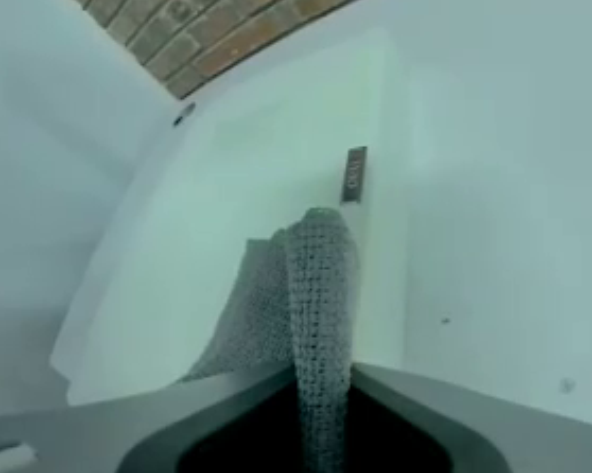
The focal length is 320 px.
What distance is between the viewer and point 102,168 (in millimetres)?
589

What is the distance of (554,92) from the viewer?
164 mm

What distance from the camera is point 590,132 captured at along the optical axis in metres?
0.139

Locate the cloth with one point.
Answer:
[317,314]

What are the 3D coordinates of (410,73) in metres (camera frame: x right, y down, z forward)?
(0.106, -0.154, 0.265)

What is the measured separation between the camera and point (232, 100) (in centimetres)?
30.6

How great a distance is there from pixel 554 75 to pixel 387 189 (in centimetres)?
16.3

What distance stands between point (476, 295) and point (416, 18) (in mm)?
334

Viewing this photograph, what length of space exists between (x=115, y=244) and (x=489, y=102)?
1.756 feet

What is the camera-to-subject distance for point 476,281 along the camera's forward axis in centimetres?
15.1

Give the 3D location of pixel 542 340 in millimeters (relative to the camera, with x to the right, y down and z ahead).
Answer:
(110, 50, 118)

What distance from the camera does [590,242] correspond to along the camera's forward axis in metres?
0.120

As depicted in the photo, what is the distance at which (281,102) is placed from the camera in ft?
0.811

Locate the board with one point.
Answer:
(262,194)

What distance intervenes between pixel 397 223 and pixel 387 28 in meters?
0.298

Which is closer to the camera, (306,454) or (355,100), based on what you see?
(306,454)

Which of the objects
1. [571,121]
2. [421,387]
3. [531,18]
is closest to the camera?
[421,387]

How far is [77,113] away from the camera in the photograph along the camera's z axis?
21.47 inches

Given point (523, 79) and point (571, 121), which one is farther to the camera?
point (523, 79)
